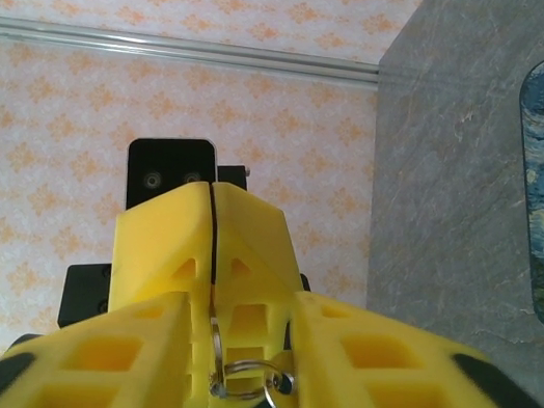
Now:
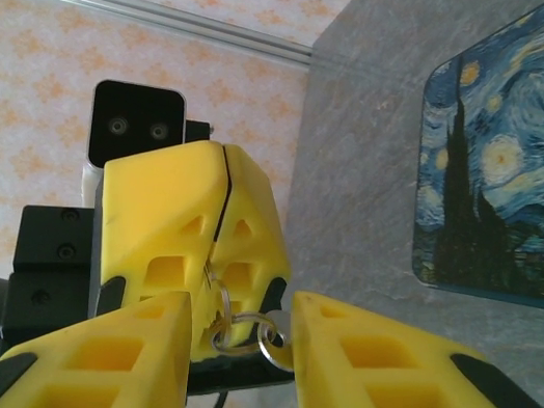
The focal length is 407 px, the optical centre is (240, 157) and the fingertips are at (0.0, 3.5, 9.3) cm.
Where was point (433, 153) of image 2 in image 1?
[543, 169]
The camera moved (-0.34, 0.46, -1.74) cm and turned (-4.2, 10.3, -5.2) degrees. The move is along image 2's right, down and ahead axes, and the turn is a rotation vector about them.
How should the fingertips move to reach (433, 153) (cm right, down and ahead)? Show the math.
In image 1: (543, 169)
Lens distortion: small
With the camera's turn undone = (543, 169) rotated by (4.2, -10.3, 5.2) degrees = (441, 161)
Shift in x = 441 - 433 = 8 px, too small to triangulate
Depth ≈ 23.0 cm
Right of the camera = (x - centre x) × depth / focal length = (433 - 240) × 23.0 / 407 = 10.9 cm
Down from the camera = (y - centre y) × depth / focal length = (153 - 157) × 23.0 / 407 = -0.2 cm
Offset = (right, down, depth) - fingertips = (10.9, -0.2, 23.0) - (0.0, 3.5, 9.3) = (10.9, -3.7, 13.7) cm
Between the fingers? no
